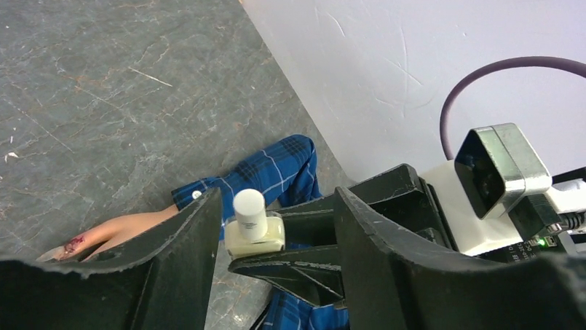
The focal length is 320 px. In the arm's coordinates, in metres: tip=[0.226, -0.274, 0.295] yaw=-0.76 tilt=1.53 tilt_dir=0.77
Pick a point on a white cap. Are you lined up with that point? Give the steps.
White cap: at (248, 202)
Going straight down, the gripper lands at: (251, 210)
Error right in the image ≈ -0.001 m
Error up in the image ≈ 0.003 m
Image right, in the arm's axes = (cos(yaw), sin(yaw)) = (cos(-0.76), sin(-0.76)) = (0.725, -0.689)
Image up, in the arm's axes = (-sin(yaw), cos(yaw)) = (0.689, 0.725)
Move = error right × image right + error up × image up = -0.001 × (0.725, -0.689) + 0.003 × (0.689, 0.725) = (0.001, 0.003) m
Goal = tip + move = (0.226, -0.274) + (0.001, 0.003) = (0.227, -0.271) m
Length of the move = √(0.001² + 0.003²) = 0.003 m
Lined up (within 0.02 m)? 0.003 < 0.02, so yes
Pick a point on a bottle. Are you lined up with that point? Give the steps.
Bottle: at (255, 233)
Going straight down, the gripper lands at: (251, 210)
Error right in the image ≈ 0.014 m
Error up in the image ≈ -0.005 m
Image right, in the arm's axes = (cos(yaw), sin(yaw)) = (cos(-0.76), sin(-0.76)) = (0.725, -0.689)
Image up, in the arm's axes = (-sin(yaw), cos(yaw)) = (0.689, 0.725)
Move = error right × image right + error up × image up = 0.014 × (0.725, -0.689) + (-0.005) × (0.689, 0.725) = (0.007, -0.013) m
Goal = tip + move = (0.226, -0.274) + (0.007, -0.013) = (0.233, -0.287) m
Length of the move = √(0.007² + (-0.013)²) = 0.015 m
Lined up (within 0.02 m)? 0.015 < 0.02, so yes
